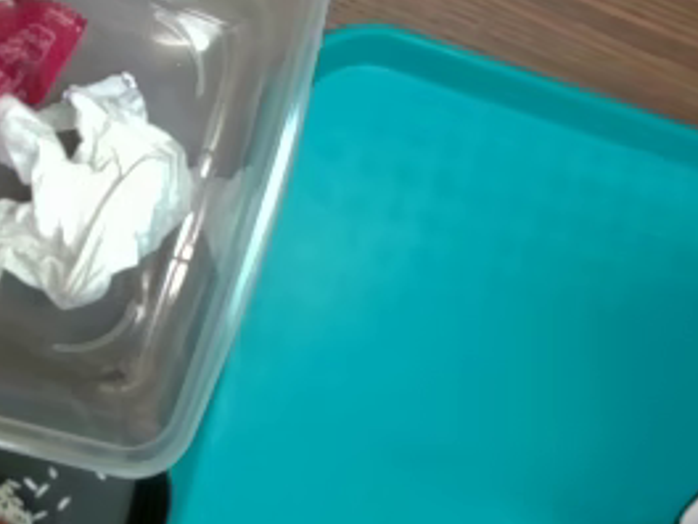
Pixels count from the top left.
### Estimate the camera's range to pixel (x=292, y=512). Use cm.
Roughly 38.2 centimeters

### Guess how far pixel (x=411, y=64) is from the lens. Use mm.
Roughly 384 millimeters

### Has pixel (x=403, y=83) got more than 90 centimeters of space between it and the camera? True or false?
False

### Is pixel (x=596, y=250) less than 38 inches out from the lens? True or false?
True

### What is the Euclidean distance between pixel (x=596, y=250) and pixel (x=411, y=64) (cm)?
Roughly 12.5 centimeters

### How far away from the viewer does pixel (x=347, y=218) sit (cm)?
Roughly 38.5 centimeters

